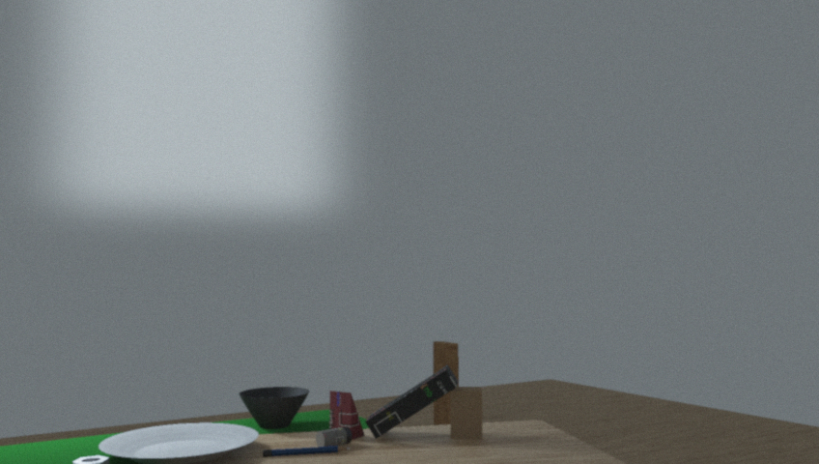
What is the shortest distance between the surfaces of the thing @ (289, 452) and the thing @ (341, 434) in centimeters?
1.5 cm.
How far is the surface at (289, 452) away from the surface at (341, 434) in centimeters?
9.0 cm.
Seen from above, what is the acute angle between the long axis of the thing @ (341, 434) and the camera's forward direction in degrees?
50°.
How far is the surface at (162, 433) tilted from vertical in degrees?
69°.
